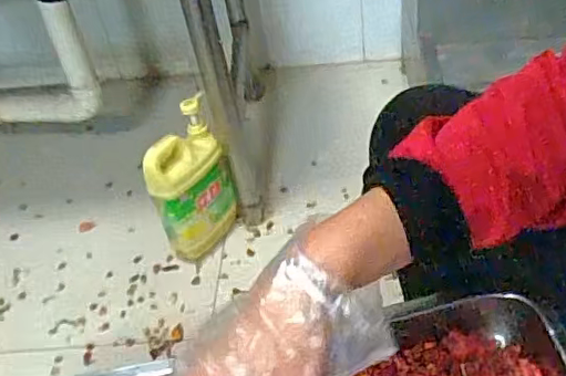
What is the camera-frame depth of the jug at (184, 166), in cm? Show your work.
Opposite edges: (181, 102), (229, 230)
Real size across the line of sight ≈ 22.0 cm
Size in the image = √((229 − 181)² + (230 − 102)²) = 137 px
Focal length ≈ 620 px
Distance = focal length × real size / size in the image = 620 × 22.0 / 137 = 99.6 cm
